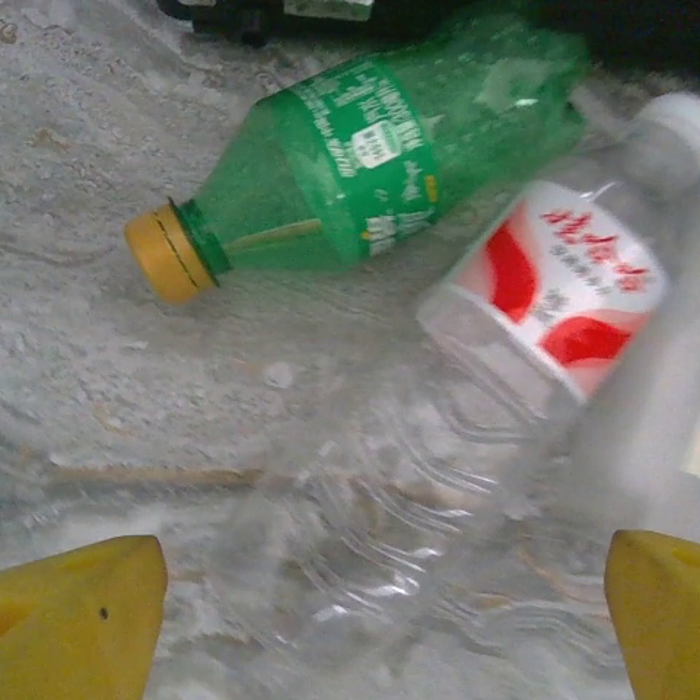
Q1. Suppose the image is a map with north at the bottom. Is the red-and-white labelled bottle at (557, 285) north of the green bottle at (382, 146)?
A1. Yes

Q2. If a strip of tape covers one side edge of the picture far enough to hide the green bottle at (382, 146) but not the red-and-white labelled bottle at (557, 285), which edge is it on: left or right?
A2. Left

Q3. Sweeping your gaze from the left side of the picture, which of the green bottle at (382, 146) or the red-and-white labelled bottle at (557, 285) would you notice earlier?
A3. The green bottle

